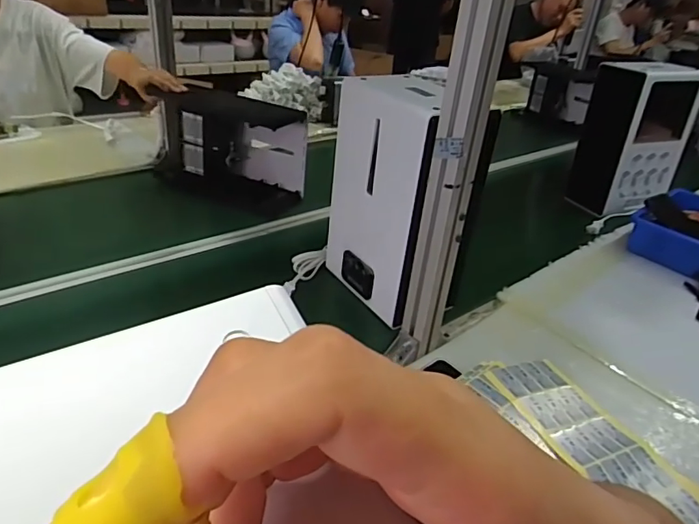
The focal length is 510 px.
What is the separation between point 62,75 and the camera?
4.720ft

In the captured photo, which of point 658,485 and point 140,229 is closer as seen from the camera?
point 658,485

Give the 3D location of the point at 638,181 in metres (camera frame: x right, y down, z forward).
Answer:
(0.730, -0.203, 1.279)

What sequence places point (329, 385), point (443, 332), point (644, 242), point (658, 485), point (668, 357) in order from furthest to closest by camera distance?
1. point (644, 242)
2. point (668, 357)
3. point (443, 332)
4. point (658, 485)
5. point (329, 385)

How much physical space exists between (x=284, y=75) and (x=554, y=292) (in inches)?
49.03

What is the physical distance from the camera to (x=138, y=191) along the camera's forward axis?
1.267 metres

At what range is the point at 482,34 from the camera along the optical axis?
52.5cm

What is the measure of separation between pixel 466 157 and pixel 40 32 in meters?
1.334

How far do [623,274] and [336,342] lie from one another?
1181 mm

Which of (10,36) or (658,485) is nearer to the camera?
(658,485)

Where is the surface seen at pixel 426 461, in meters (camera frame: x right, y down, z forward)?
(0.013, 0.032, 0.083)

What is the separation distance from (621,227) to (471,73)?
2.595 feet

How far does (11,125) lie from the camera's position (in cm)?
138.3

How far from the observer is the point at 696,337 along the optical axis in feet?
2.936

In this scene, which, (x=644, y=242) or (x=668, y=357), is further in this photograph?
(x=644, y=242)

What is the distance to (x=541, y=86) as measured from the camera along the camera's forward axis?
6.671 ft

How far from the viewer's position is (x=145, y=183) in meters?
1.257

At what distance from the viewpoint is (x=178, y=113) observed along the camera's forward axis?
45.78 inches

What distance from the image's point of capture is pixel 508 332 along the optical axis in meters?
0.791

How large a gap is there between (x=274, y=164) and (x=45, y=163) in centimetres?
56.1

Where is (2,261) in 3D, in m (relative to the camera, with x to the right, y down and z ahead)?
(-0.730, -0.001, 1.073)

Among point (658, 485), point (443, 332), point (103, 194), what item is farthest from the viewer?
point (103, 194)

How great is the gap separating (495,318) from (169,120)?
876 mm
